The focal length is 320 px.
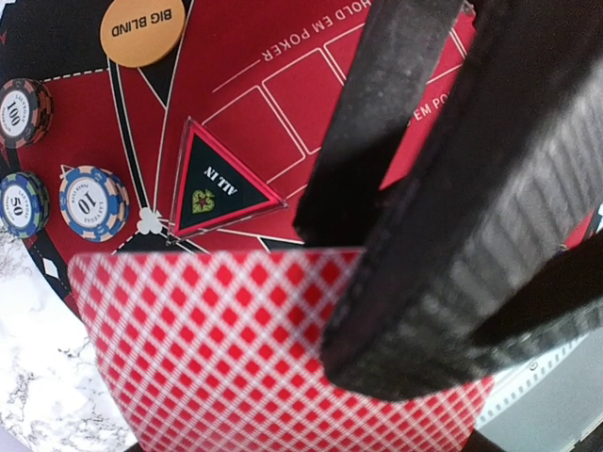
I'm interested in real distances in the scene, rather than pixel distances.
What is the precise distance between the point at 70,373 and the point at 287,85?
272 millimetres

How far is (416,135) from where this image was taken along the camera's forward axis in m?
0.164

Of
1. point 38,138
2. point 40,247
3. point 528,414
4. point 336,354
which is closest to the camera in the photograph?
point 336,354

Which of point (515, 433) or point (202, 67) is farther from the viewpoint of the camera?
point (515, 433)

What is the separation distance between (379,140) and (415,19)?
0.068ft

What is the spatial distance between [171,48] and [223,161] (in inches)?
2.65

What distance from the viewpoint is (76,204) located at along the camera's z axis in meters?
0.142

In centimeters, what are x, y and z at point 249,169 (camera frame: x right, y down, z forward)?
(-3.0, -3.2, 15.8)

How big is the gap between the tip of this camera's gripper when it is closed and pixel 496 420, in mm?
326

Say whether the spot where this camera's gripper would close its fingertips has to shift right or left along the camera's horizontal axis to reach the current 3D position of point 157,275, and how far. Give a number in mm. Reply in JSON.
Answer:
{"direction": "left", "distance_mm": 20}

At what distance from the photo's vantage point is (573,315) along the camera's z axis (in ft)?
0.090

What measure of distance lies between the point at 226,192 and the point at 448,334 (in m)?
0.147

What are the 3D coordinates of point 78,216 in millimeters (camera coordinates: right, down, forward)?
(-126, -9, 144)

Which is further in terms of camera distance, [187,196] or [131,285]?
[187,196]

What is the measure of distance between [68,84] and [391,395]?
20.4 cm

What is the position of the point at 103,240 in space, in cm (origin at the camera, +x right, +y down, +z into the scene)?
(-12.2, 0.5, 16.4)

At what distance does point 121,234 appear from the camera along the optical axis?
0.164 meters

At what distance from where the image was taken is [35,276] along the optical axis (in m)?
0.167

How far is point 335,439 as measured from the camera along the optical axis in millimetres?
44

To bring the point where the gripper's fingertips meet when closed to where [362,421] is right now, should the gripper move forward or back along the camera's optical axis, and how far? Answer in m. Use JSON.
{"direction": "back", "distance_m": 0.050}

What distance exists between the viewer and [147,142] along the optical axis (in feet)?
0.492

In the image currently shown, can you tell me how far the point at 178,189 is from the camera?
156mm

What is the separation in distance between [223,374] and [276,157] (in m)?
0.134

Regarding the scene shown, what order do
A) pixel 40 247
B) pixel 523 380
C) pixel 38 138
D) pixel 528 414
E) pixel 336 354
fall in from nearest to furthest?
pixel 336 354
pixel 38 138
pixel 40 247
pixel 523 380
pixel 528 414

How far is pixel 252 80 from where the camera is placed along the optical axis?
0.146m

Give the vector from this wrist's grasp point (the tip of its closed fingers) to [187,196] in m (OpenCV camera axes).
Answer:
(-0.064, -0.072, 0.065)

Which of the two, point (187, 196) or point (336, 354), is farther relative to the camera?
point (187, 196)
